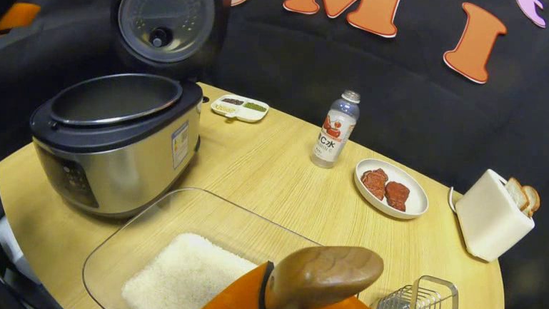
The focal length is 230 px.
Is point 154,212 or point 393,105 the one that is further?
point 393,105

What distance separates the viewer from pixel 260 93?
815 mm

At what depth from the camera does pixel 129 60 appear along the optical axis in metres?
0.311

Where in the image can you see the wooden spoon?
(323, 275)

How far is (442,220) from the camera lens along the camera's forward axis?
431mm

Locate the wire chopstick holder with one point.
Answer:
(423,304)

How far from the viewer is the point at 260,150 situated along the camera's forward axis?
51.9cm

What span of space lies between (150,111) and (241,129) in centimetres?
36.6

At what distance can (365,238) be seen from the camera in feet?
1.135

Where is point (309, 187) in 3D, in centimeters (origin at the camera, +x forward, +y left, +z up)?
(44.1, -6.8, -7.3)

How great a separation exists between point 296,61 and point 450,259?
75.4 centimetres

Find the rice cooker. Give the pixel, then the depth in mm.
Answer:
(116, 143), 187 mm

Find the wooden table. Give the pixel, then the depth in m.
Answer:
[280, 183], 0.433 m

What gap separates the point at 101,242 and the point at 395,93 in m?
0.788

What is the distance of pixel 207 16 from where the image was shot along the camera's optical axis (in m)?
0.236

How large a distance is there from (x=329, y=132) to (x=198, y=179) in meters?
0.279

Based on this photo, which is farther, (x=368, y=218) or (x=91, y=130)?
(x=368, y=218)

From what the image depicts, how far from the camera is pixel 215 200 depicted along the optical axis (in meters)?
0.353

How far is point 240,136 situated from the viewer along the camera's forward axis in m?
0.555

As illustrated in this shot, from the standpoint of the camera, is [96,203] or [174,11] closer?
[96,203]

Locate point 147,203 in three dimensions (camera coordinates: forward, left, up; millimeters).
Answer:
(260, 166, -69)
